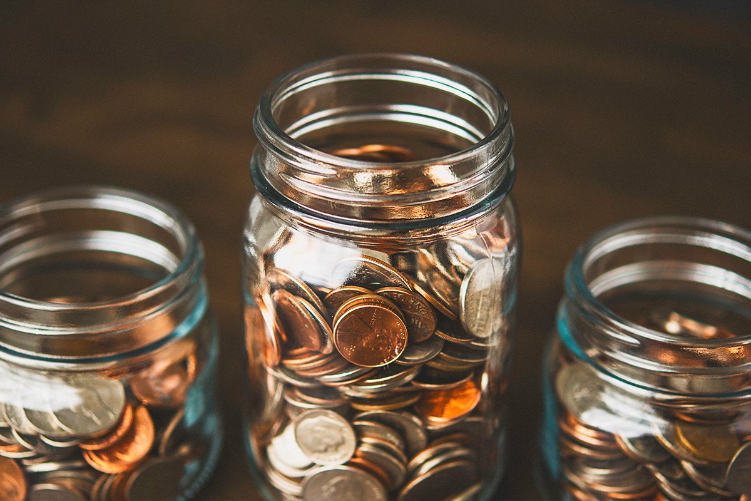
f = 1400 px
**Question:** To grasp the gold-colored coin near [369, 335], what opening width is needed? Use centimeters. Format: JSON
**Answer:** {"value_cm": 1.9}

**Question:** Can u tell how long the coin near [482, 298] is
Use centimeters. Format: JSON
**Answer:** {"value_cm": 2.1}

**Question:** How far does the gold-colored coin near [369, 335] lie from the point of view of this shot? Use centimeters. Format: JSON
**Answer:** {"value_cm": 35.3}

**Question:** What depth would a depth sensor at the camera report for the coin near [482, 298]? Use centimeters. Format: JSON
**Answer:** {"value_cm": 36.7}

